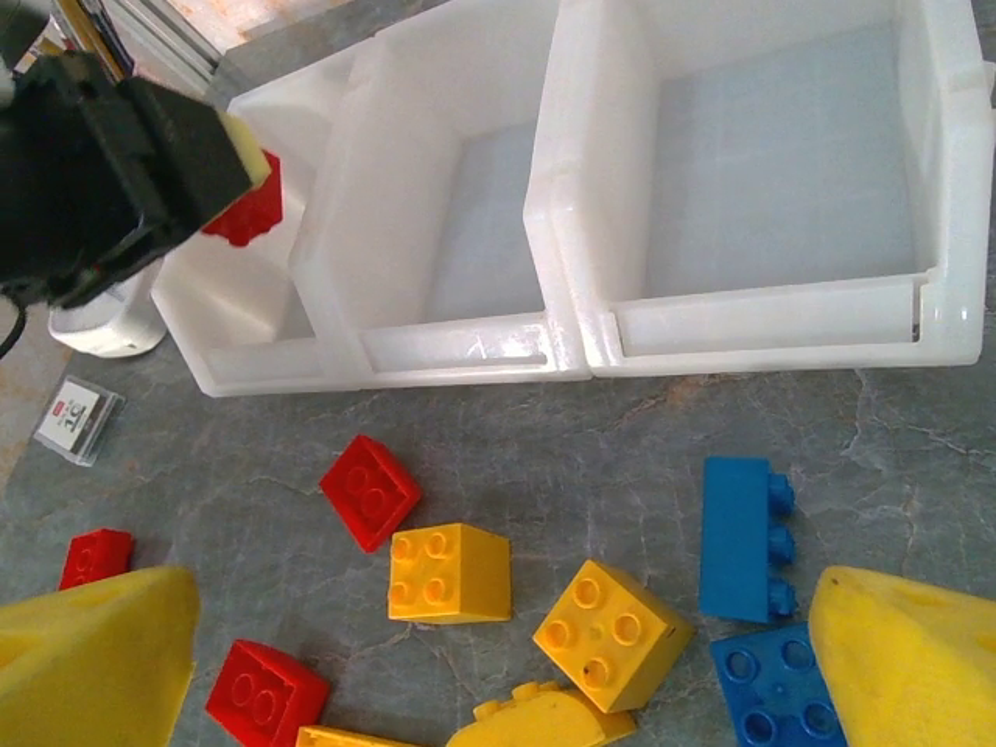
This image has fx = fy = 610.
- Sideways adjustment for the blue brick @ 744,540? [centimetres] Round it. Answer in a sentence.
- The lateral offset of the blue brick @ 744,540 from the gripper fingertips is 7 centimetres right.
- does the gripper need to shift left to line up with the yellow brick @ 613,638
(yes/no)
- No
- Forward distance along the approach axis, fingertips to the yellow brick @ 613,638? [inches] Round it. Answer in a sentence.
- Only counting the approach direction, the yellow brick @ 613,638 is forward of the fingertip plane by 2 inches.
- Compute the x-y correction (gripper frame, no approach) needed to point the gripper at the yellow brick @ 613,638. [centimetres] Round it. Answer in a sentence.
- To line the gripper up with the yellow brick @ 613,638 in its own frame, it should move 3 centimetres right and 8 centimetres down.
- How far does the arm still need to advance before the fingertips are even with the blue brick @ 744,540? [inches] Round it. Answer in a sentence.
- Looking down the gripper's axis, the fingertips are behind the blue brick @ 744,540 by 3 inches.
